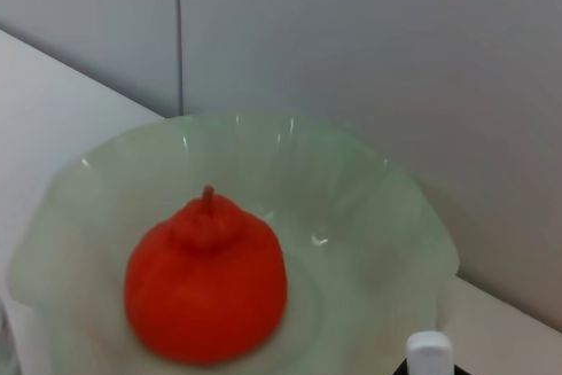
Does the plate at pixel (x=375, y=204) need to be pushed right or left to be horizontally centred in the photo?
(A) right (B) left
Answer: B
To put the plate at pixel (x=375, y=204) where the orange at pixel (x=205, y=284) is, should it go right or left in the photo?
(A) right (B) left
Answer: B
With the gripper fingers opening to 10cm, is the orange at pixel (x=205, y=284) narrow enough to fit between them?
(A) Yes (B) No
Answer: A
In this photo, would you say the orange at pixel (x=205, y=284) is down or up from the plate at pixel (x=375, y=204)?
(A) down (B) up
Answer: A
